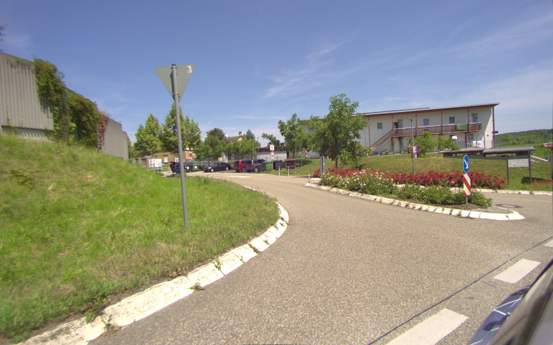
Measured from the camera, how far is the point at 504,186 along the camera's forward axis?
656 inches

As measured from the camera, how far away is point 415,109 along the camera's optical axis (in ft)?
146

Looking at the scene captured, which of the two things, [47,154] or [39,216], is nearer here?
[39,216]

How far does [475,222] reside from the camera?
7.84 metres

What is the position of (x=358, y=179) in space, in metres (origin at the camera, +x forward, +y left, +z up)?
(14.16, -4.24, -0.50)

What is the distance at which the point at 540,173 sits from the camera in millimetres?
18762

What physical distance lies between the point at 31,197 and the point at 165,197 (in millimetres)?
4044

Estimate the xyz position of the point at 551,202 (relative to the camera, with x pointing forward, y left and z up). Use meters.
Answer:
(12.09, -11.79, -1.35)

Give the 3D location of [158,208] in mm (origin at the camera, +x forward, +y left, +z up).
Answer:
(8405, 3365, -1124)

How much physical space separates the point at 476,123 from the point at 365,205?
1754 inches

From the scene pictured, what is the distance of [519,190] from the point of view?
15.9 meters

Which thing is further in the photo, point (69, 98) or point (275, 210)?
point (69, 98)

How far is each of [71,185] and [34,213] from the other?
2.95 metres

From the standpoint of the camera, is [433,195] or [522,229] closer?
[522,229]

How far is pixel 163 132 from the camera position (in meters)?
29.7

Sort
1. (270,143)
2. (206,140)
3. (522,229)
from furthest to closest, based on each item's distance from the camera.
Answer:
(206,140), (270,143), (522,229)

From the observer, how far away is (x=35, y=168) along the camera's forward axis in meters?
8.35

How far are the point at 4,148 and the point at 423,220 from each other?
12.2 m

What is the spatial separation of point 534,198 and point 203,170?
40335 mm

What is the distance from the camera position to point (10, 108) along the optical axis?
1081cm

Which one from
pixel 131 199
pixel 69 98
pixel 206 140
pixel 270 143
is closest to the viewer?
pixel 131 199

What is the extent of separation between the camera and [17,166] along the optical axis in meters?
7.66

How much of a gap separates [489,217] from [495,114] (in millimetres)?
44365
